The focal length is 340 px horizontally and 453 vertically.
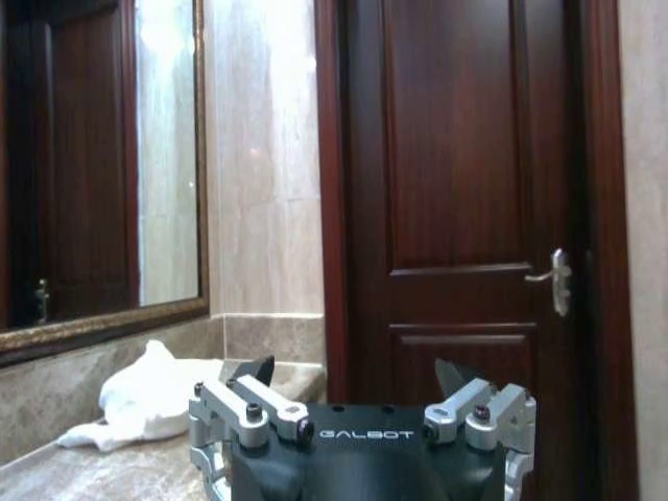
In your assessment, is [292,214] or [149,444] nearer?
[149,444]

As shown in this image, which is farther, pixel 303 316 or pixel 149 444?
pixel 303 316

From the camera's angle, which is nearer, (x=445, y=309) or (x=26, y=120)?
(x=445, y=309)

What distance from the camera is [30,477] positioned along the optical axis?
1.818 feet

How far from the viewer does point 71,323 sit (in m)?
0.674

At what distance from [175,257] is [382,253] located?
2.449 ft

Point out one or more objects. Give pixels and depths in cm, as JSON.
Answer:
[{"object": "towel", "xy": [146, 410], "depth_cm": 64.9}]

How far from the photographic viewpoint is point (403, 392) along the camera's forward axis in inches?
44.10

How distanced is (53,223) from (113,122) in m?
0.450

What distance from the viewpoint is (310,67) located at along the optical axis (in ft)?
3.698

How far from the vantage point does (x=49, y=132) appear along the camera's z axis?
4.921 feet

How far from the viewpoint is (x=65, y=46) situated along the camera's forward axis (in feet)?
4.918

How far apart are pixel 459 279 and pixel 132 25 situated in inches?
54.32

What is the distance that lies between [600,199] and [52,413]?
1295mm

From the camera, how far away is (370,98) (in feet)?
3.794

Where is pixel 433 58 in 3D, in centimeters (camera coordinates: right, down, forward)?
(30.6, -47.5, 110.5)

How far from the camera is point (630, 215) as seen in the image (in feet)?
2.877

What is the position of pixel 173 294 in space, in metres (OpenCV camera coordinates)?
(-0.597, 0.111, 1.224)
